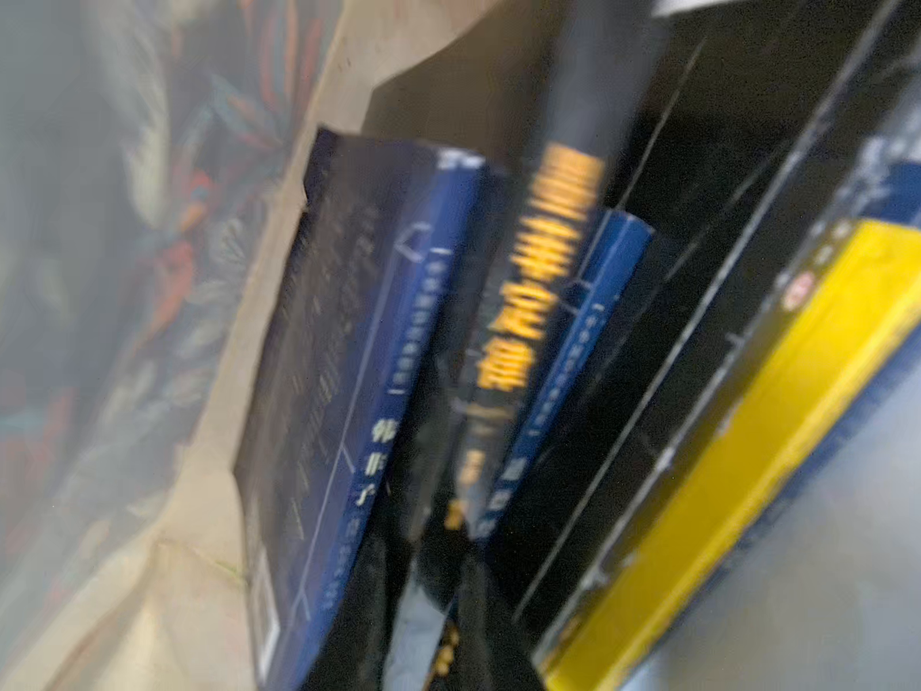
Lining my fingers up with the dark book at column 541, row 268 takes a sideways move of 1.9 centimetres right.
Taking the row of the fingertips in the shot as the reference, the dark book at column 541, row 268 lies above it.
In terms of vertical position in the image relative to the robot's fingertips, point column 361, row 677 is further down.
